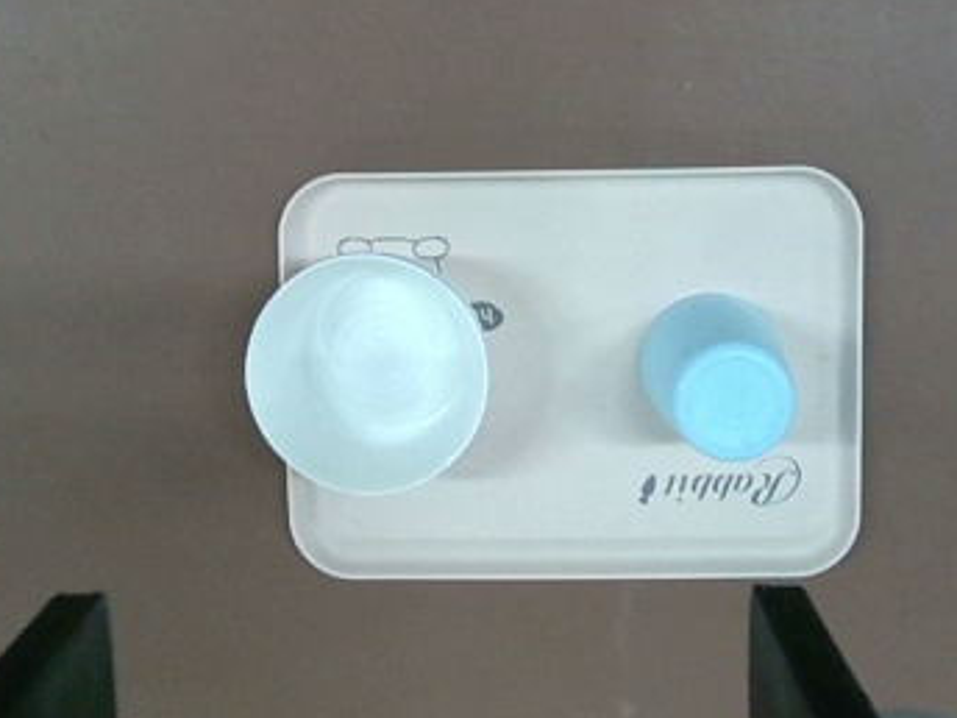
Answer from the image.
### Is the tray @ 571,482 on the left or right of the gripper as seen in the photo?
right

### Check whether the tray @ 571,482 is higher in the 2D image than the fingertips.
yes

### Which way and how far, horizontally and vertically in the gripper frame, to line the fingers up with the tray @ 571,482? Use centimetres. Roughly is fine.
5 centimetres to the right, 13 centimetres down

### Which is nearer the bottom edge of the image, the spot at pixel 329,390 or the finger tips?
the finger tips

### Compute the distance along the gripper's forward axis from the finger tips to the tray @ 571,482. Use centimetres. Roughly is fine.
41 centimetres

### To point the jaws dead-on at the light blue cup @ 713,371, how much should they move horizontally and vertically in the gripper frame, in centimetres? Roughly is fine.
10 centimetres to the right, 4 centimetres down

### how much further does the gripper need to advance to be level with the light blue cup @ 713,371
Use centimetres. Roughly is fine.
31 centimetres

